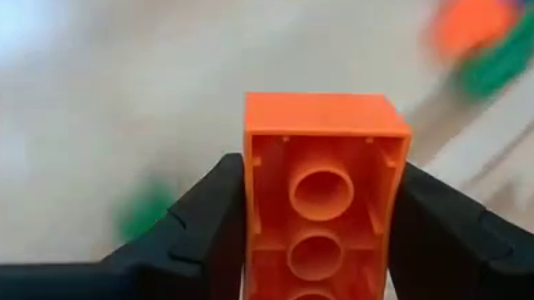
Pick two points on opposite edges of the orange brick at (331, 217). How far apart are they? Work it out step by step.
Real size ≈ 2.9 cm
Edge pixels: (247, 217), (390, 217)
Apparent size = 390 - 247 = 143 px
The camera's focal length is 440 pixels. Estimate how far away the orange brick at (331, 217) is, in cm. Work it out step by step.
Distance from the camera = focal length · real size / apparent size = 440 · 2.9 / 143 = 8.9 cm
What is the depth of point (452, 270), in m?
0.066
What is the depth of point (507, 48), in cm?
35.3
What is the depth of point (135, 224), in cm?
24.5
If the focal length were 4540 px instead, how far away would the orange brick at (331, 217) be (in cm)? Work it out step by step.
Distance from the camera = focal length · real size / apparent size = 4540 · 2.9 / 143 = 92.1 cm
